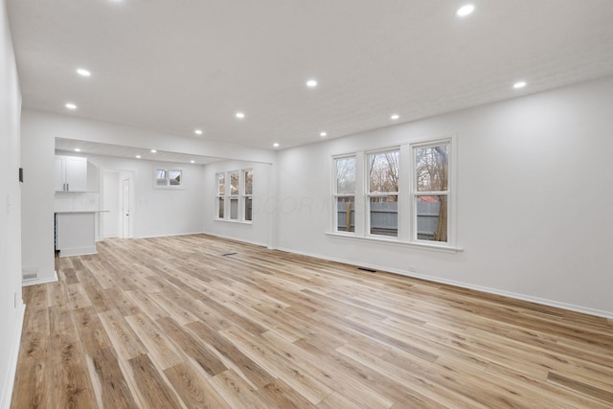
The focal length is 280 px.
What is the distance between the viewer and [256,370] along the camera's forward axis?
2057 mm

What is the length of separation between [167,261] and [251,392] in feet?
14.9

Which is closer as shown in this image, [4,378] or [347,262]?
[4,378]

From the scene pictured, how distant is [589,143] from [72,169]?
9.48m

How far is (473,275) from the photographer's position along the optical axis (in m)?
3.95

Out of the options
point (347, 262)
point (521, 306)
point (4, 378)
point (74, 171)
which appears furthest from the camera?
point (74, 171)

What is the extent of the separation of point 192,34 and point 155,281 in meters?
3.55

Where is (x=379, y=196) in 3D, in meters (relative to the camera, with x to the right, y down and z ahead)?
(1.38, -0.14, 5.20)

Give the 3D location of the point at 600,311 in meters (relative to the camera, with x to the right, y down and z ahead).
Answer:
(3.24, 1.19, 3.05)

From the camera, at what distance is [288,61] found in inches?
107

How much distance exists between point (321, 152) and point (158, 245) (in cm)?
506

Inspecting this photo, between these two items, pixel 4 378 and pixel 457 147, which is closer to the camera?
pixel 4 378

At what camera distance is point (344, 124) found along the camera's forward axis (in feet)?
15.9

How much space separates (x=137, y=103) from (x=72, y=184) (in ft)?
14.3

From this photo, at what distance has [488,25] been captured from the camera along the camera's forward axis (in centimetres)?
215

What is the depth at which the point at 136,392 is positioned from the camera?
1801 mm

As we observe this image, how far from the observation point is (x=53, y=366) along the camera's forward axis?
2080 millimetres

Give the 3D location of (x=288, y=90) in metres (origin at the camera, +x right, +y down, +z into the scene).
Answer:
(-0.22, -1.41, 3.43)

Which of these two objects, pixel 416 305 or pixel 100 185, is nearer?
pixel 416 305

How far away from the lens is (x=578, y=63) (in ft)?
9.05

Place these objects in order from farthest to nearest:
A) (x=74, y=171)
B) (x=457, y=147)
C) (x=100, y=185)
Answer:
(x=100, y=185)
(x=74, y=171)
(x=457, y=147)

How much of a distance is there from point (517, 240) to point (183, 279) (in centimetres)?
482

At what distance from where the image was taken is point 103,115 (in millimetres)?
4355
